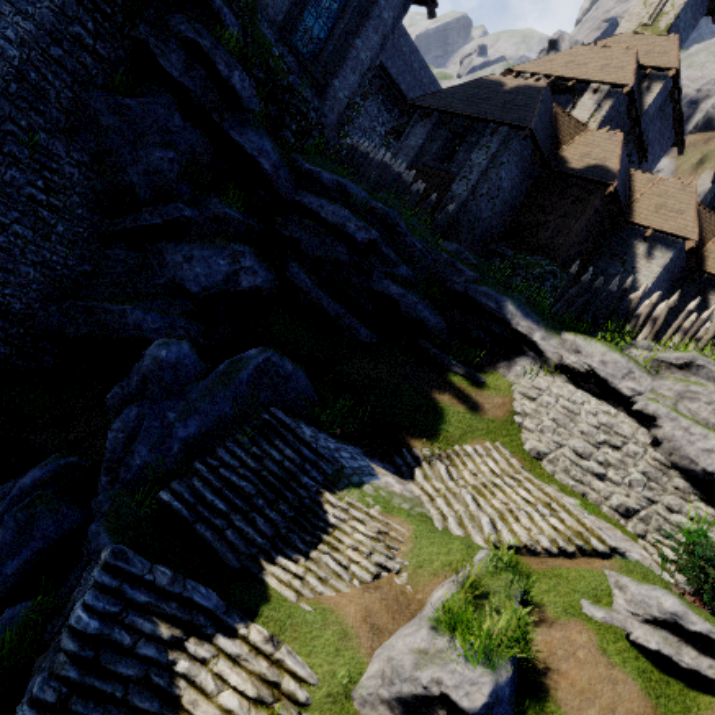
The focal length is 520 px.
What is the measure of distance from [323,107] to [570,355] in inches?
477

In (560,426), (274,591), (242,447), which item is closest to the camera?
(274,591)

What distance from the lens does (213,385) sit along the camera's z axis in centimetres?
1246

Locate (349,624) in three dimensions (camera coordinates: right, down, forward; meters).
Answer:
(-0.17, 4.66, 8.79)

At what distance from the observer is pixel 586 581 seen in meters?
10.3

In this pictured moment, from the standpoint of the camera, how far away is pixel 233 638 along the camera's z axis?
810 cm

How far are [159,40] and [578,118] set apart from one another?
73.0ft

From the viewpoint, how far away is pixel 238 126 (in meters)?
16.1

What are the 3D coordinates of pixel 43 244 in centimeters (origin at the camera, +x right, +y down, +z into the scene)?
(-908, -321, 1444)

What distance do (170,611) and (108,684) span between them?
52.8 inches

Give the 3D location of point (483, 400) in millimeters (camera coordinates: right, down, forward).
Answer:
(3999, 1479, 17594)

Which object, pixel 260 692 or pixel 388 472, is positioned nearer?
pixel 260 692

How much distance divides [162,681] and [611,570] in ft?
28.1

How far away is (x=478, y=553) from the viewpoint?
1053 centimetres

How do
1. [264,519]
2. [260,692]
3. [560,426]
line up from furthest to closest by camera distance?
[560,426] → [264,519] → [260,692]

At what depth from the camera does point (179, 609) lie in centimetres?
794

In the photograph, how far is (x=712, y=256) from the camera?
27.1m

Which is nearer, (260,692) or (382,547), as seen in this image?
(260,692)

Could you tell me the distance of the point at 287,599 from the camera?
9172 millimetres

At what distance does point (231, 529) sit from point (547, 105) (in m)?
24.0

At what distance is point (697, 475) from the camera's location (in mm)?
14864

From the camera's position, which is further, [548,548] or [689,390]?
[689,390]

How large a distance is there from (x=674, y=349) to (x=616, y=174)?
29.8 feet
